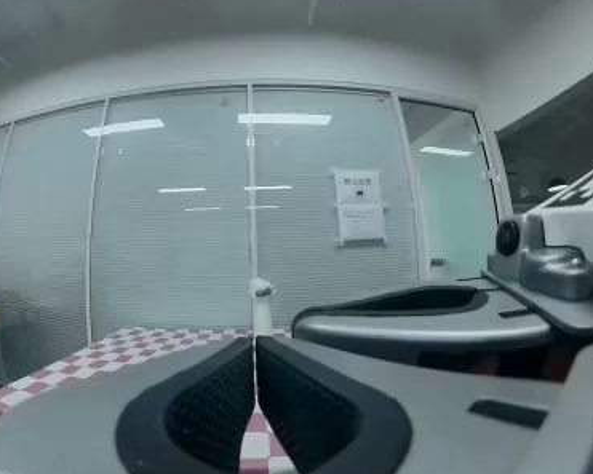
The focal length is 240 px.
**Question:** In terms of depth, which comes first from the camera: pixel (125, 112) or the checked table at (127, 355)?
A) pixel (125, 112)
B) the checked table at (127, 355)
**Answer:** B) the checked table at (127, 355)

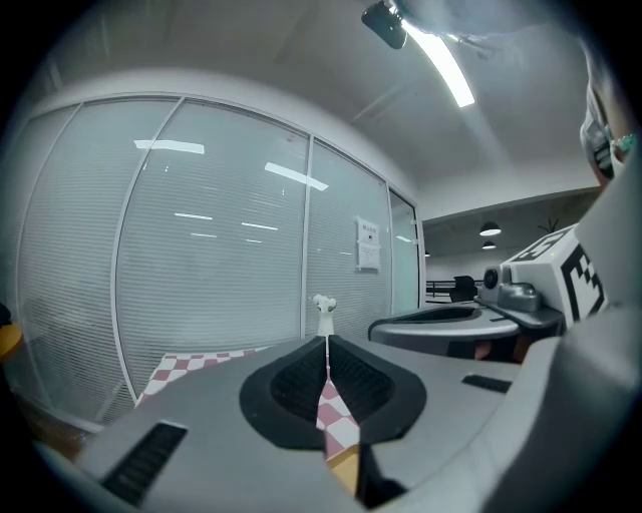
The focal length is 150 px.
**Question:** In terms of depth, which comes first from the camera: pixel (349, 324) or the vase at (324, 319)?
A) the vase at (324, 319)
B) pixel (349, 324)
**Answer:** A) the vase at (324, 319)

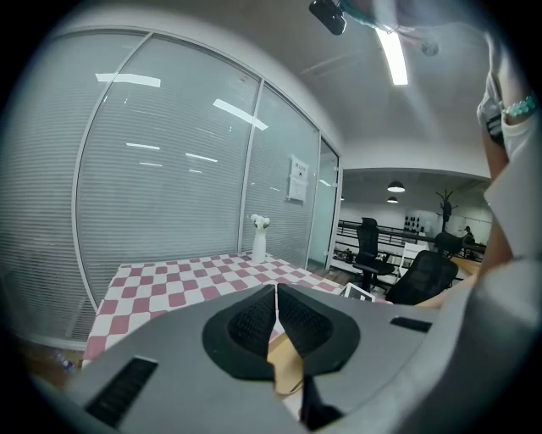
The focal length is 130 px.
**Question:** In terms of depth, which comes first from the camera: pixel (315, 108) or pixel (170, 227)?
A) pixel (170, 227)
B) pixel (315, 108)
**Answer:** A) pixel (170, 227)

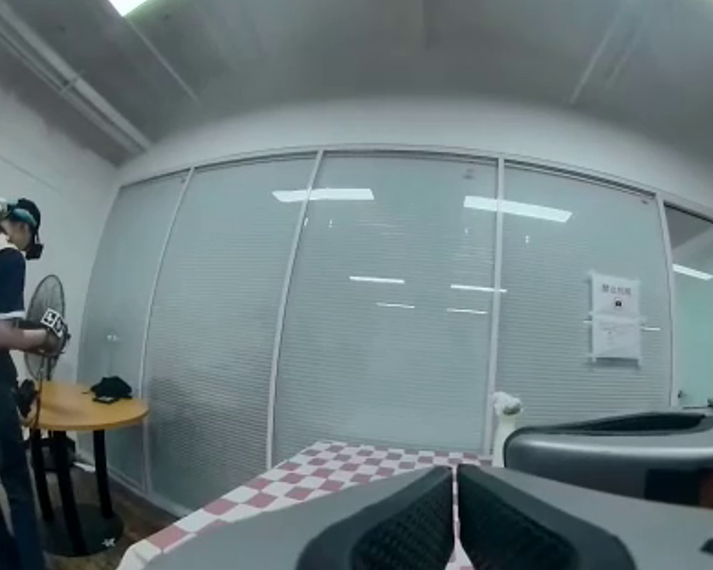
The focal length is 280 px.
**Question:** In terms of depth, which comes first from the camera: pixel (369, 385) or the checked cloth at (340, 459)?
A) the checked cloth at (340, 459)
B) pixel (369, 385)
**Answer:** A) the checked cloth at (340, 459)

